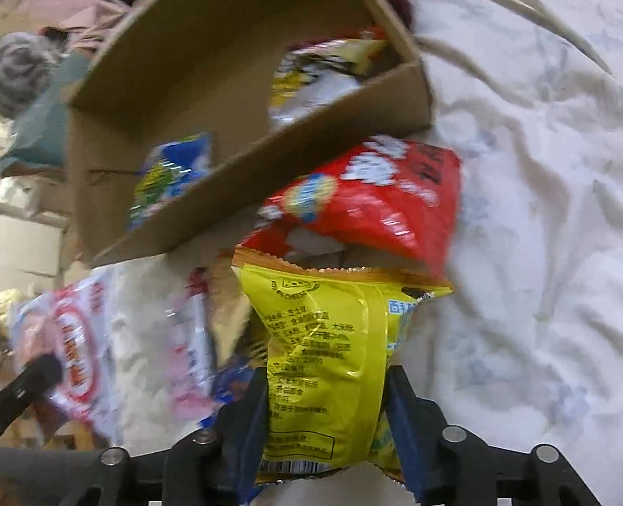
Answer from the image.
The straight-line distance between the yellow snack bag @ (326, 358) and the red bag @ (378, 197) is 6.6 centimeters.
From the viewpoint, the spot at pixel (105, 210) is farther than the spot at pixel (323, 326) by approximately 15.6 centimeters.
The camera sees the yellow snack bag @ (326, 358) at a depth of 9.7 centimeters.
Seen from the camera, the red bag @ (378, 197) lies at a depth of 12.5 centimeters.
From the camera, the spot at pixel (189, 392) is more distant than the spot at pixel (528, 266) by 10.3 centimeters.
The camera's distance to the spot at pixel (412, 169) comes out to 14.0 centimeters.
